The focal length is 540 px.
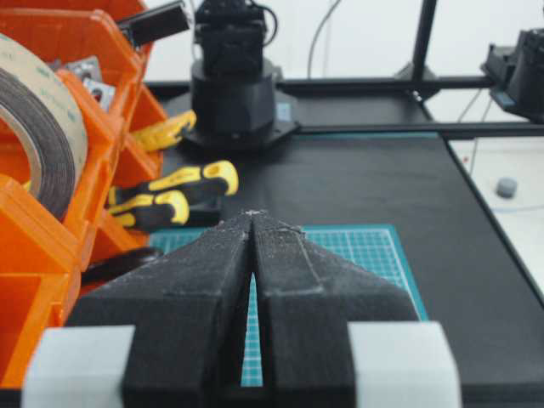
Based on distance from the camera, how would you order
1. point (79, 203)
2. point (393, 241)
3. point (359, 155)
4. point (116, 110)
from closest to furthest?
point (79, 203), point (116, 110), point (393, 241), point (359, 155)

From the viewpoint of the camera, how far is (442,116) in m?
1.938

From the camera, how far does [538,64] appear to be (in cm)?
76.6

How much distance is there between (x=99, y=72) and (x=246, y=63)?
0.373 meters

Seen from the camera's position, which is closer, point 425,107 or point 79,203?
point 79,203

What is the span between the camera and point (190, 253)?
110mm

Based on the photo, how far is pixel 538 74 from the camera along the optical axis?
772 mm

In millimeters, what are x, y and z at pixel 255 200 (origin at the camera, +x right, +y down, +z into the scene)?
(-7, -1, 652)

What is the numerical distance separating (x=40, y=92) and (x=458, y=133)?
669 mm

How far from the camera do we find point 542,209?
1791 mm

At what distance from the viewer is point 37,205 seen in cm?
21.6

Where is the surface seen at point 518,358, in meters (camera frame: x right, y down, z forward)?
(0.224, 0.138, 0.469)

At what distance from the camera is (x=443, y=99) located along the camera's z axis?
1899 millimetres

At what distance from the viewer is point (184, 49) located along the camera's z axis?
5.314 feet

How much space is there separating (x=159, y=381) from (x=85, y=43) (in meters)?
0.342

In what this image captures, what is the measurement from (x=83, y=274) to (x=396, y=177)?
45.9cm

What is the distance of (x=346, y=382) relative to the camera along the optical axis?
0.066m

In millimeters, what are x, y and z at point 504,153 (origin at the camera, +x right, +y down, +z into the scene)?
(932, -181, 2070)

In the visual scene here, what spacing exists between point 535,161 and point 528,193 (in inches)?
9.32

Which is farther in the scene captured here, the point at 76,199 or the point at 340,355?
the point at 76,199

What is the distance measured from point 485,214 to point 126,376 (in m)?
0.641

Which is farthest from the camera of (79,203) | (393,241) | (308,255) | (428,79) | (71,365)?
(428,79)

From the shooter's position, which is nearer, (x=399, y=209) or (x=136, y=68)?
(x=136, y=68)
